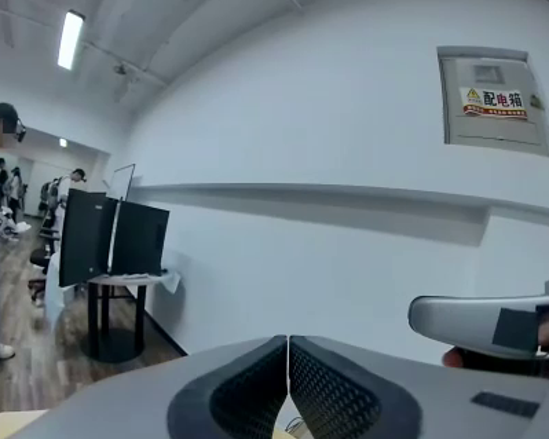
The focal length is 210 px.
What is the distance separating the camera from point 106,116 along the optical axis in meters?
3.15

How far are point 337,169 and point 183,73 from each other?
2.83 meters

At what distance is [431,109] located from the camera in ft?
2.21

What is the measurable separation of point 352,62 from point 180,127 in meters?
1.69

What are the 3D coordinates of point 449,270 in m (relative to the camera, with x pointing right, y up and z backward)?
(0.697, -0.195, -0.658)

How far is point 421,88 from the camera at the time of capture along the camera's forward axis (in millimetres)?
711

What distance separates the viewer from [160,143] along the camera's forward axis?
2193 millimetres

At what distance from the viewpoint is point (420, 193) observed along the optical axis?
683mm

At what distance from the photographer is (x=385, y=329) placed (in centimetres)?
74.9

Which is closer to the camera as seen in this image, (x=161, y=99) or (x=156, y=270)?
(x=156, y=270)

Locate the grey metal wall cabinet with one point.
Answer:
[497,130]

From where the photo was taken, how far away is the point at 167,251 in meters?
1.91

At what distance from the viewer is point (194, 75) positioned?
216.4cm

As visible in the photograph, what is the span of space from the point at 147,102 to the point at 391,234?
4.27 meters

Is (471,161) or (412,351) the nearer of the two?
(471,161)

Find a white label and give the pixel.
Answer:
(494, 99)

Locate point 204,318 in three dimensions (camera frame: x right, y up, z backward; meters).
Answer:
(-0.532, -0.733, -1.418)

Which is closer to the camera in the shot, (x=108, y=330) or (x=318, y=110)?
(x=318, y=110)

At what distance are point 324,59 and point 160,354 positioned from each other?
2.49 metres
